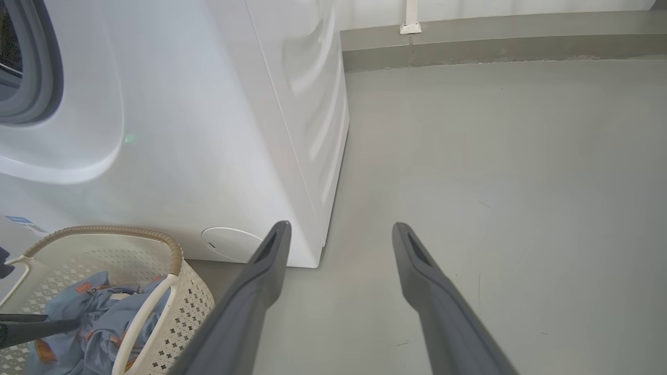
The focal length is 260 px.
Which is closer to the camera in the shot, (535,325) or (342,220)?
(535,325)

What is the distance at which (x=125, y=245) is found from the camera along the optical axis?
1.179 ft

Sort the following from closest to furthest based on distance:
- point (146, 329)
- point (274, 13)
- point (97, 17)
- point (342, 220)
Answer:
point (97, 17), point (274, 13), point (146, 329), point (342, 220)

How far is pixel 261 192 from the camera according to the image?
0.842 feet

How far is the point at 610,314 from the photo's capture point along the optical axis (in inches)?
11.24

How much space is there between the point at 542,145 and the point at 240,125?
575 mm

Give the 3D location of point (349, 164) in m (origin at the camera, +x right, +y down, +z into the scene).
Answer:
(0.036, -0.049, 0.553)

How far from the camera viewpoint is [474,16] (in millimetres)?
881

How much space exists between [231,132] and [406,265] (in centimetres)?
17.5

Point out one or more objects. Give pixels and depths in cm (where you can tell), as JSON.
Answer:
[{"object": "washing machine", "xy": [208, 130], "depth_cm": 20.8}, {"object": "grey-blue gasket", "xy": [36, 68]}]

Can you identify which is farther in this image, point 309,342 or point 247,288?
point 309,342

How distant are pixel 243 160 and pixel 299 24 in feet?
0.558

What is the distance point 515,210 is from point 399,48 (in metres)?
0.621

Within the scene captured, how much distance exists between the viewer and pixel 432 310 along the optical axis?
0.234ft

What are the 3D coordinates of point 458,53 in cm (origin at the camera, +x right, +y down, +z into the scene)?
(38.5, -41.2, 77.8)

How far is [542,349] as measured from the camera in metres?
0.277

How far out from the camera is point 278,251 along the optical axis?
0.088 meters

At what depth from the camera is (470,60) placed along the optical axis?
78.4 centimetres
